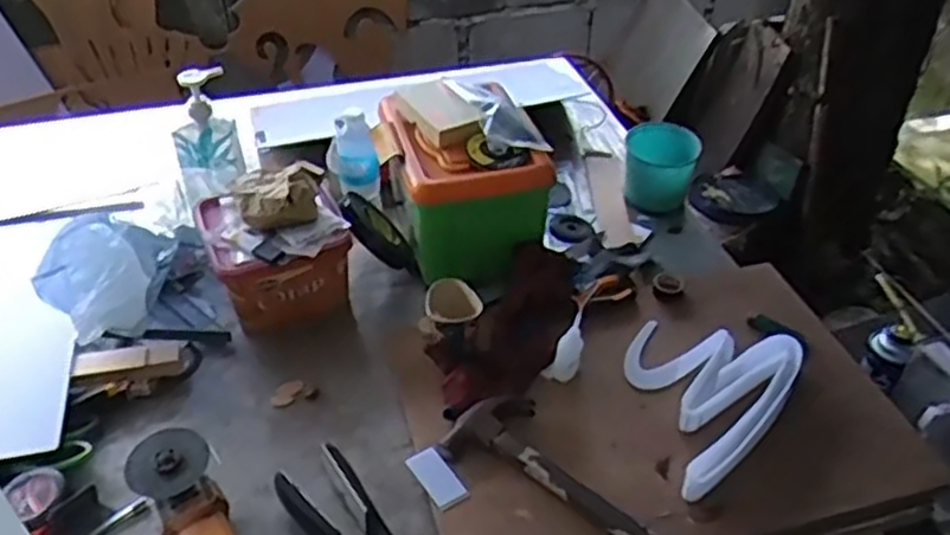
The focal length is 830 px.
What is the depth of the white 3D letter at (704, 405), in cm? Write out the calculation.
Edge pixels: (714, 332), (714, 489)
Real size ~ 19.6 cm
Apparent size = 489 - 332 = 157 px
Depth = focal length * real size / apparent size = 830 * 19.6 / 157 = 103.6 cm
